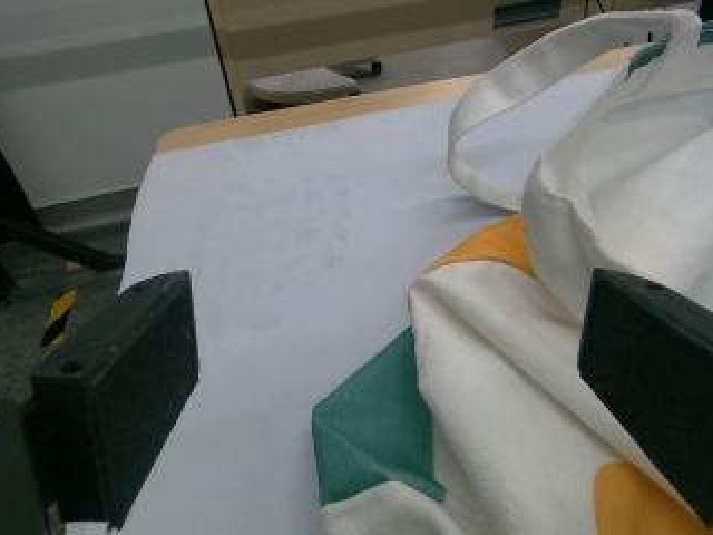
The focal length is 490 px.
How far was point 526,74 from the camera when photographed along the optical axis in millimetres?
259

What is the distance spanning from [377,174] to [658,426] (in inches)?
10.72

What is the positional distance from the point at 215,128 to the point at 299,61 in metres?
0.985

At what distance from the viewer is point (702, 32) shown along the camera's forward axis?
0.220 metres

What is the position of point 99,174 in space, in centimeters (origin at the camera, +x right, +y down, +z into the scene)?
(-74.7, -26.8, 136.6)

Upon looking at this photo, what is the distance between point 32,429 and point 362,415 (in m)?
0.135

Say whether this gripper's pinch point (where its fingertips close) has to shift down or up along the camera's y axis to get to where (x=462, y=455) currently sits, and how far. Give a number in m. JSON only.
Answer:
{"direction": "down", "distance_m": 0.051}

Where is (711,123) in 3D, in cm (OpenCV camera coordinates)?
(16.8, -6.8, 23.4)

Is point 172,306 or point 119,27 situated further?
point 119,27

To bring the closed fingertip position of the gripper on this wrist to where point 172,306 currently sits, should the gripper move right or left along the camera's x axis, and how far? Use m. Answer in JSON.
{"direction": "left", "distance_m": 0.039}

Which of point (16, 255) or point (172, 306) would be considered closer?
point (172, 306)

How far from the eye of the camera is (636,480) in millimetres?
145

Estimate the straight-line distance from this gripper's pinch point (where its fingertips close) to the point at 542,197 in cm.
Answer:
7.8

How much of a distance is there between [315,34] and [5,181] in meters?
0.871

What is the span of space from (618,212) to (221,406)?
18.9cm

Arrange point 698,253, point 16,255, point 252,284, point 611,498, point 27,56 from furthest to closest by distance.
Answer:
point 16,255 > point 27,56 > point 252,284 > point 698,253 > point 611,498

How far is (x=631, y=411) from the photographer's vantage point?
88 millimetres

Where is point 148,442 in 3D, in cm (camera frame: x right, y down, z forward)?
(-3.4, 2.8, 7.7)

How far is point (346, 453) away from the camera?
0.168 meters

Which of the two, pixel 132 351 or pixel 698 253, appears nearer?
pixel 132 351

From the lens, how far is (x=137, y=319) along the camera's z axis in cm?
7.7

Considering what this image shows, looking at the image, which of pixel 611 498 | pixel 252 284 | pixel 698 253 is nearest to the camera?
pixel 611 498

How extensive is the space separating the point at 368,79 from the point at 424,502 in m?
2.092

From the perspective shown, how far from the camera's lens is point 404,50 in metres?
1.381

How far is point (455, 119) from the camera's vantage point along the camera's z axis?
0.271 metres

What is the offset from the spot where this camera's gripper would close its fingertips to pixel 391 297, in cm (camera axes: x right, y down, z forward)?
(1.2, 0.8, 13.2)

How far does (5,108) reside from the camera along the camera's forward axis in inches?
47.18
